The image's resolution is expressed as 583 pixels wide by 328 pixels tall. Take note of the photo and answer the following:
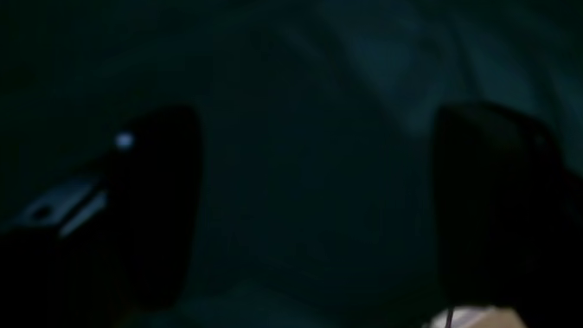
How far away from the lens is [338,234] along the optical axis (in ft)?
0.717

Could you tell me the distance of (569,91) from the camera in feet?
0.785

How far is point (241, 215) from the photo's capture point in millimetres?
224

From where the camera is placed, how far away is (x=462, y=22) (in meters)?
0.254

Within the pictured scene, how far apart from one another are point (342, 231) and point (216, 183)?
6.5 cm

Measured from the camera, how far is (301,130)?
23.7cm

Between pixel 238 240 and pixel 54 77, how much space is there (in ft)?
0.421

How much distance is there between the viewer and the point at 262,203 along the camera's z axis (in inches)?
8.87

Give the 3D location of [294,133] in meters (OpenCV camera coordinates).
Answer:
(0.002, -0.015, 0.237)

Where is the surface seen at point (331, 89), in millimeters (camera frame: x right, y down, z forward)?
(21, -38, 244)

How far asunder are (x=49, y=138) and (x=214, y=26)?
100 mm

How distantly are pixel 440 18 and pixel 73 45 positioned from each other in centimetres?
19.6

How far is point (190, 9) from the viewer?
264 mm

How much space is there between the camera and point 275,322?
20.7cm

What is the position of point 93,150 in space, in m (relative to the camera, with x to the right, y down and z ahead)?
(-0.095, -0.006, 0.238)

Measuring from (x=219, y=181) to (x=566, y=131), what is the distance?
0.179m

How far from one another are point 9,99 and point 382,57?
190mm

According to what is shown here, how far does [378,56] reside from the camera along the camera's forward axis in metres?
0.249
